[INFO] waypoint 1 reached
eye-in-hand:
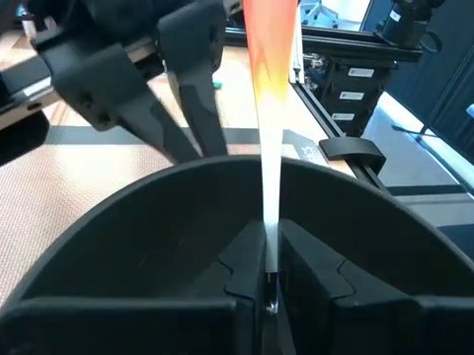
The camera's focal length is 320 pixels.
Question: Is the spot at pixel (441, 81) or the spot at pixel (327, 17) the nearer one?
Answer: the spot at pixel (441, 81)

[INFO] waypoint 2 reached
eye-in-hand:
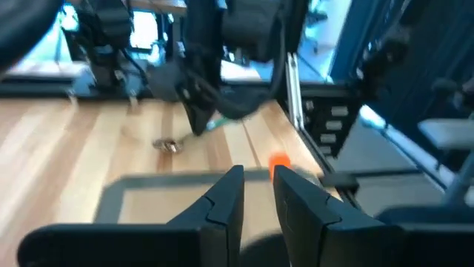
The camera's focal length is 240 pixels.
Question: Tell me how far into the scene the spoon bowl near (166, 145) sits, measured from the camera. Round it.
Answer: 0.40m

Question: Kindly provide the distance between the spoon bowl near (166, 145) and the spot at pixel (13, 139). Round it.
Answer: 0.23m

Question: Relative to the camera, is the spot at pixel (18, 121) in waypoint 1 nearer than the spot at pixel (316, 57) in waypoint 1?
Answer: yes

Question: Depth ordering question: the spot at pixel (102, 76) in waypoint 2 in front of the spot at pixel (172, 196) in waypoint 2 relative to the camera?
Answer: no

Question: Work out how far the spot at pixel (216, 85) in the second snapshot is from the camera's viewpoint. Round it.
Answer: 0.33m

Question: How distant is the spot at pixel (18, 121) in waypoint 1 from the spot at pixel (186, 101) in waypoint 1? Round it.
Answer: 0.08m

